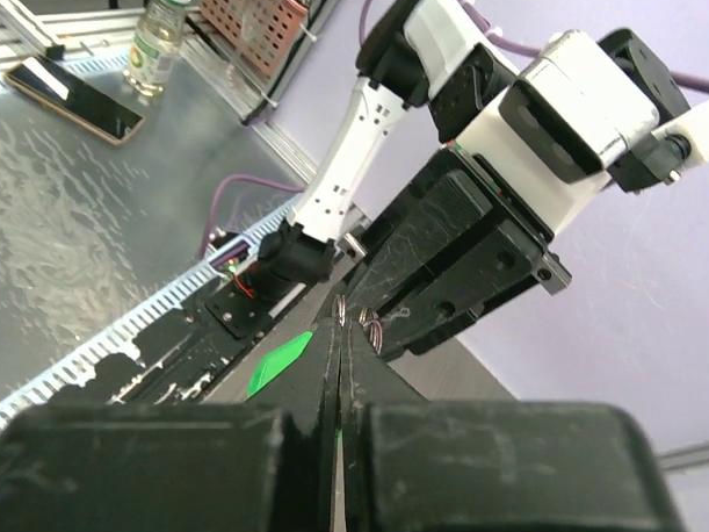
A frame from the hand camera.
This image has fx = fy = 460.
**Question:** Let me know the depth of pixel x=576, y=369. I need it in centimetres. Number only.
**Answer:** 86.2

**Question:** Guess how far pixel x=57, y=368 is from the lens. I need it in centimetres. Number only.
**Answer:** 46.3

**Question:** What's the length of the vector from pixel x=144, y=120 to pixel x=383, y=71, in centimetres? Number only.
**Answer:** 41.5

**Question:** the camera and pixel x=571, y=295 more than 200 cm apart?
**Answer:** no

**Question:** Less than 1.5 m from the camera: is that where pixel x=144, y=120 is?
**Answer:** yes

